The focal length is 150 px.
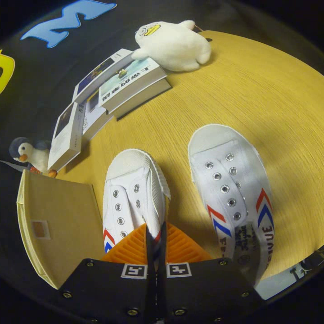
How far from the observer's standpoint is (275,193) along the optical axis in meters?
0.150

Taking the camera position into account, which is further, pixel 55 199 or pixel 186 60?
pixel 186 60

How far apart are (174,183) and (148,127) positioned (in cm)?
14.2

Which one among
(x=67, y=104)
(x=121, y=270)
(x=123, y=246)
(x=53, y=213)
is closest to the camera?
(x=121, y=270)

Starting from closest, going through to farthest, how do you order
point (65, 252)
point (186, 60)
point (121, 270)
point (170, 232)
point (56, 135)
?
1. point (121, 270)
2. point (170, 232)
3. point (65, 252)
4. point (186, 60)
5. point (56, 135)

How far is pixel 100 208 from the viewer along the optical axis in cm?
29.5

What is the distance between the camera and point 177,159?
0.792 feet

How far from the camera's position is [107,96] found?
0.285 m

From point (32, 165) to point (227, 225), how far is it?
0.660 m

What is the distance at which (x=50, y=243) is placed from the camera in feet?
0.470

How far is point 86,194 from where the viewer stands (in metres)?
0.293

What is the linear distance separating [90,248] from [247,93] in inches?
16.95

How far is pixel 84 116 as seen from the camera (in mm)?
409

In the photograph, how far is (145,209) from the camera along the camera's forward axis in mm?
126

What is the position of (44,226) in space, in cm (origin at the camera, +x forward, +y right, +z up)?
(15.5, -18.6, -11.6)

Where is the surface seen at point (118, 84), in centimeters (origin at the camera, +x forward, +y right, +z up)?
(28.0, -9.5, 20.1)

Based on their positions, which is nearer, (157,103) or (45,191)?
(45,191)

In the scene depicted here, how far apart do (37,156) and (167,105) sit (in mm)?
479

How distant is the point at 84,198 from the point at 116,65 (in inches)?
15.57

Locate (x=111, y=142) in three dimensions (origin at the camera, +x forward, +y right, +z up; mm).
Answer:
(339, -120, 56)

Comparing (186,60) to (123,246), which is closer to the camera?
(123,246)

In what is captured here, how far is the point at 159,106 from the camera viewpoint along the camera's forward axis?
11.56 inches

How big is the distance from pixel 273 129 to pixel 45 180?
40.2cm
